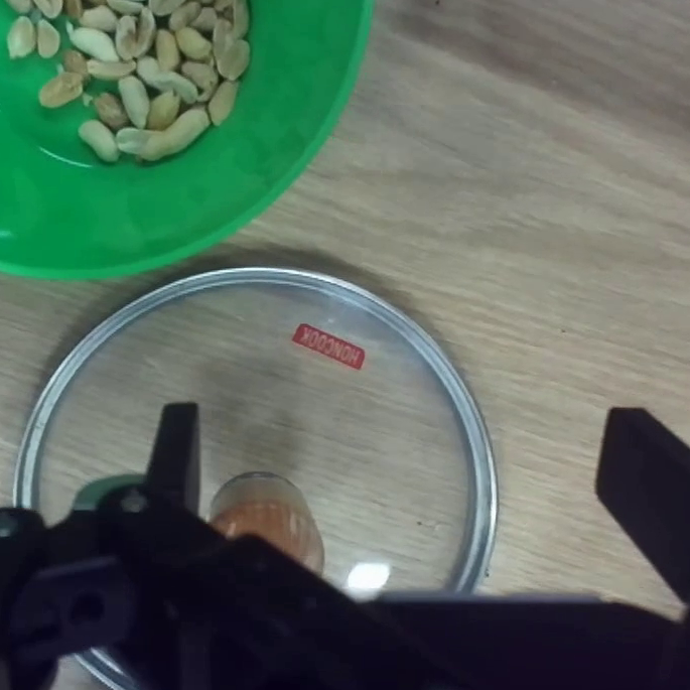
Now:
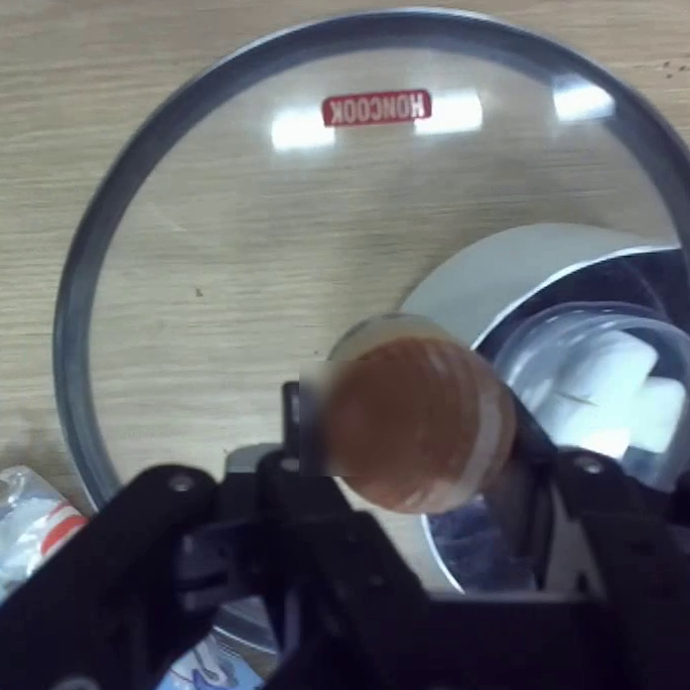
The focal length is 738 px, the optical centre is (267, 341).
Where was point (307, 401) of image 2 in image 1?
on the gripper
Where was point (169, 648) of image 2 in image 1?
on the gripper
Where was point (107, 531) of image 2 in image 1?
on the gripper
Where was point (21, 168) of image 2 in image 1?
[356, 380]
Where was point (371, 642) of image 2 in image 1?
on the gripper
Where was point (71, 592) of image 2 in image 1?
on the gripper
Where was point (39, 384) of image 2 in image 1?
hidden
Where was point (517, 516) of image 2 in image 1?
on the gripper
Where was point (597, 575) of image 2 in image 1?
on the gripper
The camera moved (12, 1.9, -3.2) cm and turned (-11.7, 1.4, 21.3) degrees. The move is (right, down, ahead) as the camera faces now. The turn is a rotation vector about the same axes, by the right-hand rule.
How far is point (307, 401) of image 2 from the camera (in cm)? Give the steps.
In image 1: it moves with the camera, so can't triangulate
Depth ≈ 15.3 cm
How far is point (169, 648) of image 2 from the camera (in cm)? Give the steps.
In image 1: it moves with the camera, so can't triangulate
Depth ≈ 11.4 cm
